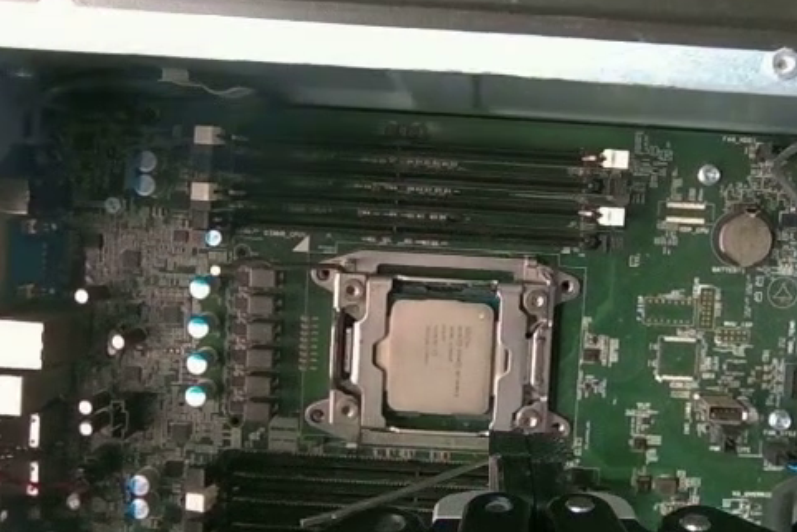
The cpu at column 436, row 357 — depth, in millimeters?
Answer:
250 mm.
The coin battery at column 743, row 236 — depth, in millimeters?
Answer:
252 mm.
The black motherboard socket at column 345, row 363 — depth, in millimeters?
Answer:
253 mm.
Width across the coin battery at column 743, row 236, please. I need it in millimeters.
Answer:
23 mm.
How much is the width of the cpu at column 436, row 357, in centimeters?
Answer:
4 cm.
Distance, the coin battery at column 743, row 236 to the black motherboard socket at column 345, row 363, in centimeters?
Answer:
16 cm.
